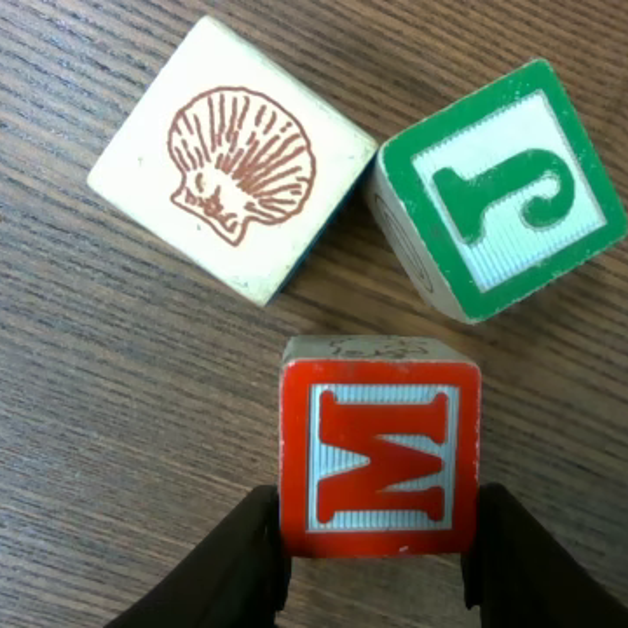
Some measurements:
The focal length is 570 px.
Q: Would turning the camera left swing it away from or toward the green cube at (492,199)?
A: away from
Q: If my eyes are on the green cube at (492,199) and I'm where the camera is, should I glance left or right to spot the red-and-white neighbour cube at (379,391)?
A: left
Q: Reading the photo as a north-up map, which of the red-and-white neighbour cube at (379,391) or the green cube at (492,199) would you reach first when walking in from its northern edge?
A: the green cube
